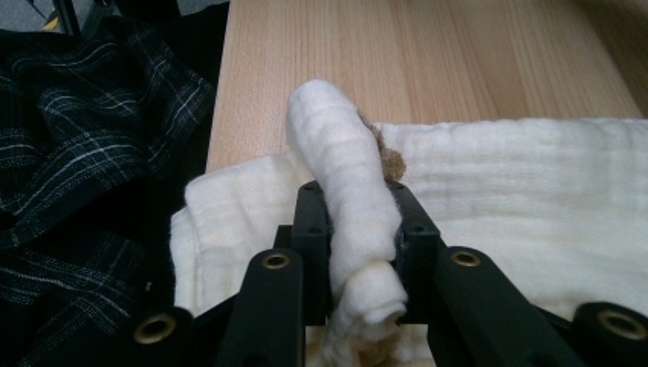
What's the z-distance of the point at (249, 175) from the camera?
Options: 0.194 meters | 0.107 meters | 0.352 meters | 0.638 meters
0.107 meters
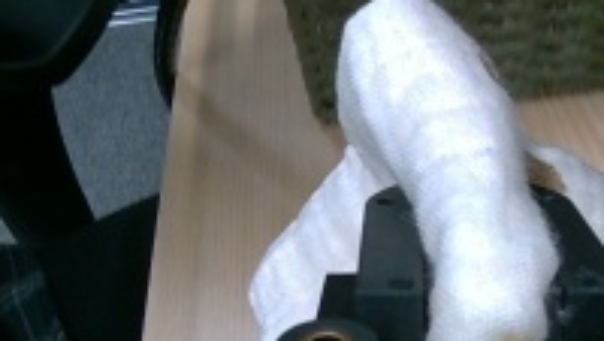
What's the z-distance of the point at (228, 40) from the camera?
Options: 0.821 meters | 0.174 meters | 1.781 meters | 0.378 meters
0.378 meters
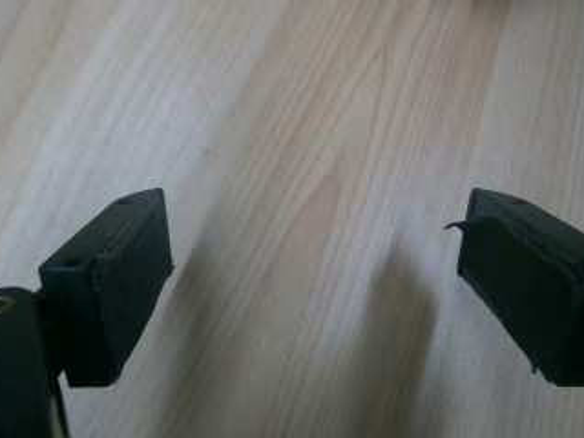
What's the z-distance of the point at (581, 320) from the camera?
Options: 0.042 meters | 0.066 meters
0.066 meters
